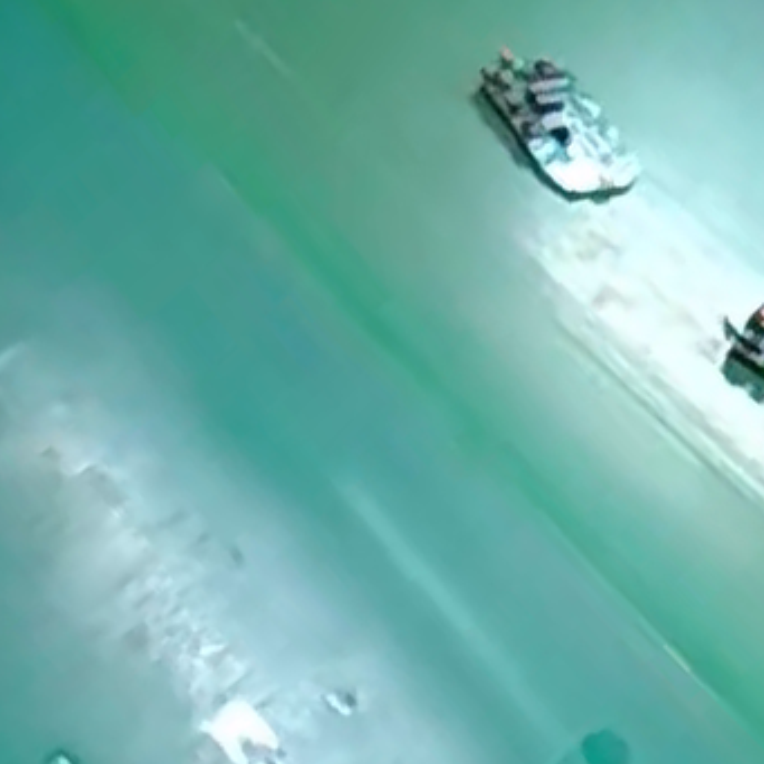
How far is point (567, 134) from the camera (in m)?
0.628
